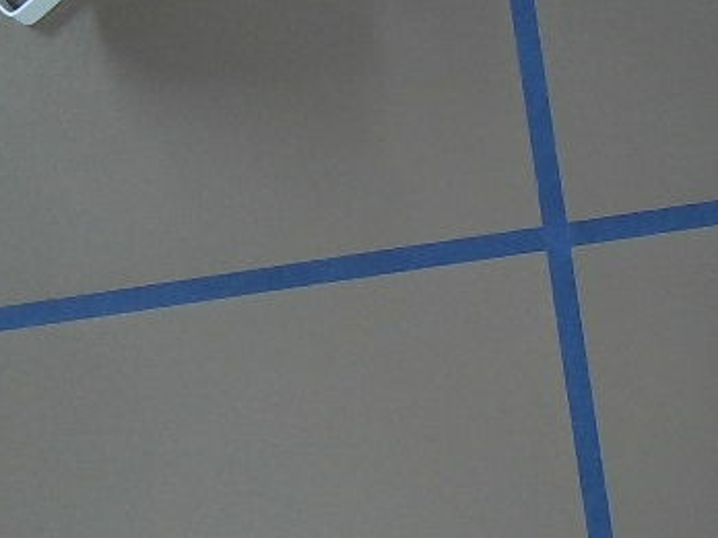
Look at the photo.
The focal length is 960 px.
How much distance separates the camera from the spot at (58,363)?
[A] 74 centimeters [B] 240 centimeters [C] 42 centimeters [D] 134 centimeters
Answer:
C
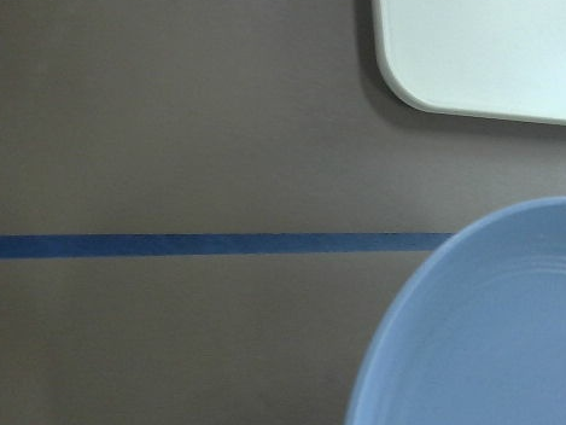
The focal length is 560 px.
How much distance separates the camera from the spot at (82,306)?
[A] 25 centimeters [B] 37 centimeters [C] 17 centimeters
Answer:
A
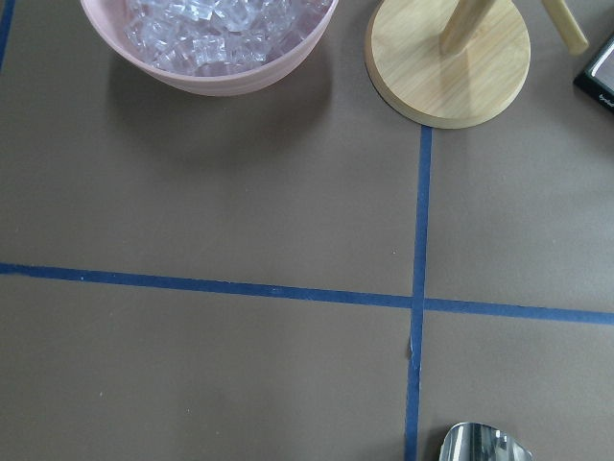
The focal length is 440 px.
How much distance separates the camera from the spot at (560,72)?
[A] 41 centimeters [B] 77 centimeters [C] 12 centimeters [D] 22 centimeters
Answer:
A
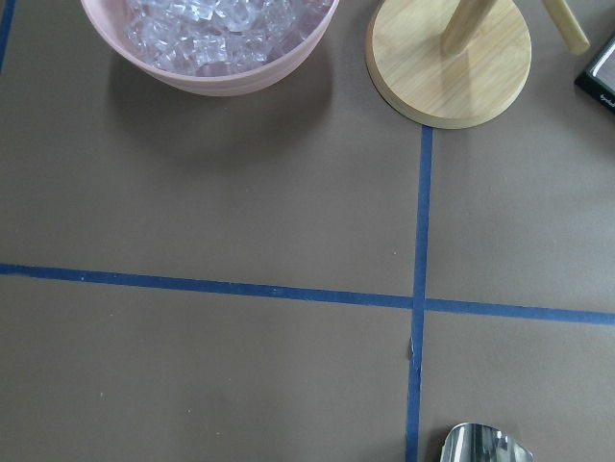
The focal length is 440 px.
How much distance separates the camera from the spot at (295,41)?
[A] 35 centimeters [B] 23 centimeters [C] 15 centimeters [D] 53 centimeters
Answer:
A
